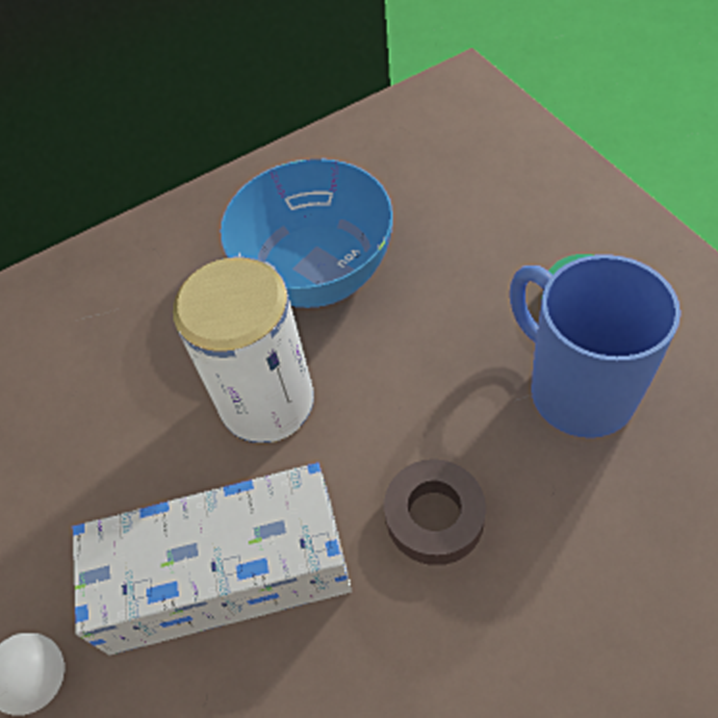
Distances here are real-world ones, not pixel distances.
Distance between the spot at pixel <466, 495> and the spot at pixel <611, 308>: 6 inches
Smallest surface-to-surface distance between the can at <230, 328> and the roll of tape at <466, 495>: 3 inches
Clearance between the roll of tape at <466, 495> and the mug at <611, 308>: 3 inches
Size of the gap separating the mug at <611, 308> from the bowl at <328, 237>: 4 inches
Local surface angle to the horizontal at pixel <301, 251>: 0 deg
